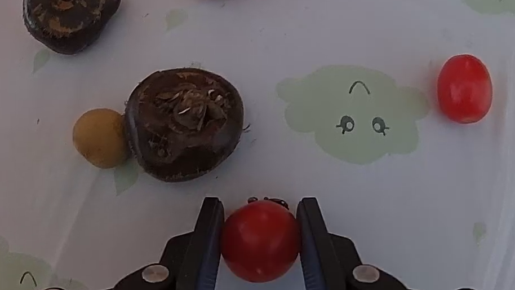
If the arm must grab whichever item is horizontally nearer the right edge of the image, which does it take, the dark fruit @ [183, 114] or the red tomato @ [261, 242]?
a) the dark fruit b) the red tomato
b) the red tomato
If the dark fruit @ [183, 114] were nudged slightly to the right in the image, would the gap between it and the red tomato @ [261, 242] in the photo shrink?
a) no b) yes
b) yes
